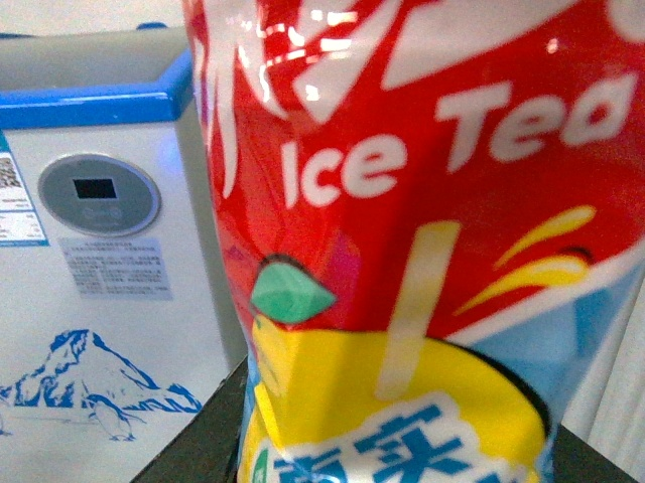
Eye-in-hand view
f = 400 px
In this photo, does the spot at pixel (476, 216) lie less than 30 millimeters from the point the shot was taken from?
No.
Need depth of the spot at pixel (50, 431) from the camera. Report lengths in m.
It's 0.533 meters away.
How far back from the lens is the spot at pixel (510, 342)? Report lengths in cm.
6.4 centimeters or so.
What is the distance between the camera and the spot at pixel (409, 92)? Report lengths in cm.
Somewhere near 5.7 centimeters.
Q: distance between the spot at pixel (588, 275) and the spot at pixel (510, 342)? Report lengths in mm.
The distance is about 16 millimeters.
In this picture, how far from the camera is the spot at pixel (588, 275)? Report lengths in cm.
Roughly 6.3 centimeters.
